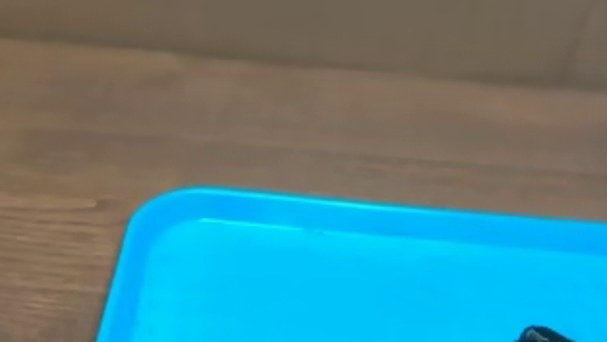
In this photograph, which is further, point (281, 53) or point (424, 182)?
point (281, 53)

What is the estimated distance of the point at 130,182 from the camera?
41.2cm

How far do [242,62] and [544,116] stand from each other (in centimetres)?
27.4

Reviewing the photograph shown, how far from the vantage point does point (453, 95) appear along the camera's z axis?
59.8 centimetres

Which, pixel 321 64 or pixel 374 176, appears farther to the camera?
pixel 321 64

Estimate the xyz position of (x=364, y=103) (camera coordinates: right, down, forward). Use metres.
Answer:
(0.051, -0.060, 0.561)

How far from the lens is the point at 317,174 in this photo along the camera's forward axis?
17.86 inches

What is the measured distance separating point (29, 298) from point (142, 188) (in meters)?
0.115

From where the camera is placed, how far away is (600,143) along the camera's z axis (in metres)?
0.558

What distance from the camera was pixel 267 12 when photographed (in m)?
0.591

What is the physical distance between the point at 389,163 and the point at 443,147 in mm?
57

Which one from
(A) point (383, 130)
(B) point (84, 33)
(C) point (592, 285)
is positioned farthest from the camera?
(B) point (84, 33)

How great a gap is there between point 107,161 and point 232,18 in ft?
0.743

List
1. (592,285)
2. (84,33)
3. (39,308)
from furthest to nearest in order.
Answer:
(84,33) > (592,285) > (39,308)

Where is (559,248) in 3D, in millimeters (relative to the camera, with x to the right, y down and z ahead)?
(156, 47, 421)

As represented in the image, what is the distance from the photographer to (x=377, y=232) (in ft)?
1.331

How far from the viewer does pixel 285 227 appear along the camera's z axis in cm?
39.7

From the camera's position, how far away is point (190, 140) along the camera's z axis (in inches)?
18.33

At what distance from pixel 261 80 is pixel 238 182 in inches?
6.57

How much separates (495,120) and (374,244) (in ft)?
0.741

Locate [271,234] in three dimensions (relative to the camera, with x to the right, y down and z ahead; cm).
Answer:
(-2.1, 3.8, 38.8)

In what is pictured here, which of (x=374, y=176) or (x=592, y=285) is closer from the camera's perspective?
(x=592, y=285)

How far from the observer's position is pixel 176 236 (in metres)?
0.370
